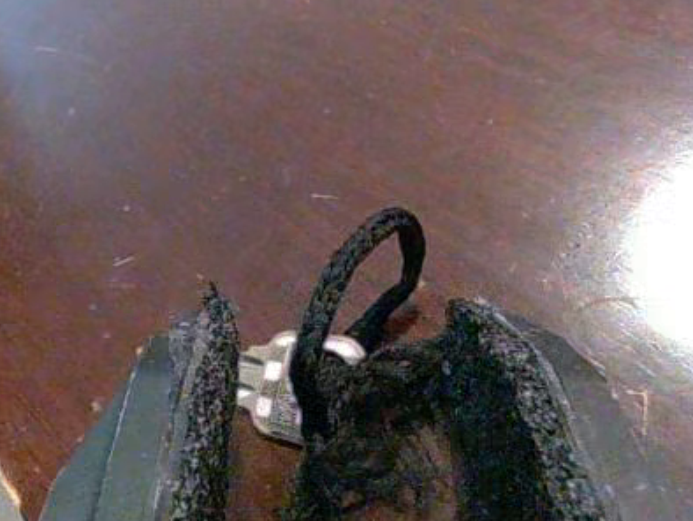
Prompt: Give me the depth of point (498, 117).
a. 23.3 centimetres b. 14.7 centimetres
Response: b

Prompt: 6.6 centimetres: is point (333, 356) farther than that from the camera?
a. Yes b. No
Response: a

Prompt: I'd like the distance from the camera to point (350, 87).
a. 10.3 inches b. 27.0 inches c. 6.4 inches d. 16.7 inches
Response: c

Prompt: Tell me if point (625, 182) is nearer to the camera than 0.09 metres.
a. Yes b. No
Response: b

